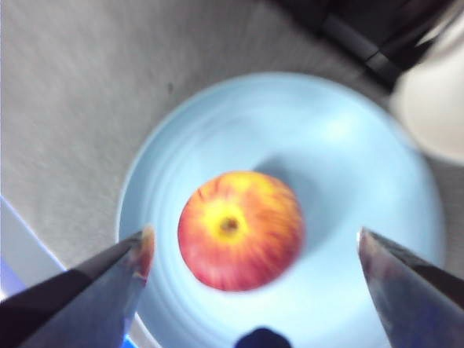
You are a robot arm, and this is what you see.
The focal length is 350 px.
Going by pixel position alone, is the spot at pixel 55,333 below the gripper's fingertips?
yes
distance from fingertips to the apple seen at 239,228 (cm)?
4.9
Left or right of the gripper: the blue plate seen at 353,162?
right
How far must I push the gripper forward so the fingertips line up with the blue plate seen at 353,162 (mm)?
105
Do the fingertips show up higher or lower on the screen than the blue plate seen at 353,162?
lower
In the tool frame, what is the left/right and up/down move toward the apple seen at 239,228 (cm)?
left: 0.9, then down: 2.2
